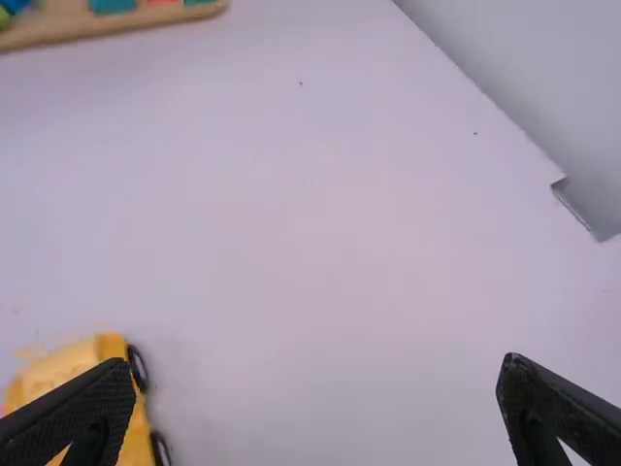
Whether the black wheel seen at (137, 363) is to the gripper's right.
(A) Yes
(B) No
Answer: B
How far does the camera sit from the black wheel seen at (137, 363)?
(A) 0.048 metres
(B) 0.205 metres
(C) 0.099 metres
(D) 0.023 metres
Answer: B
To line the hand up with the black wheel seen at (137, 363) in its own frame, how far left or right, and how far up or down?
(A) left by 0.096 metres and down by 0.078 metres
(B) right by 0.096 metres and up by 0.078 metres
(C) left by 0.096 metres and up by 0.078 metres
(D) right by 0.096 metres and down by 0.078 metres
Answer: A
